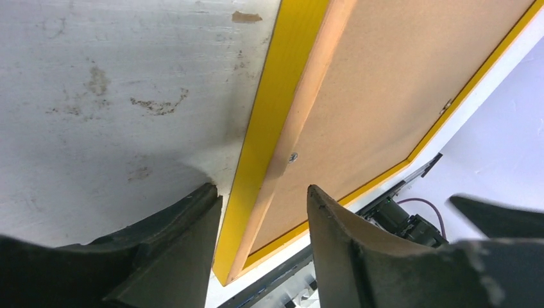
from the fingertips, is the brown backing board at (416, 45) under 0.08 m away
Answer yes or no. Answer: no
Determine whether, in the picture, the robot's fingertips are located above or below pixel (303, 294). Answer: above
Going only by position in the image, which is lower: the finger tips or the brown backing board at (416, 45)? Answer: the finger tips
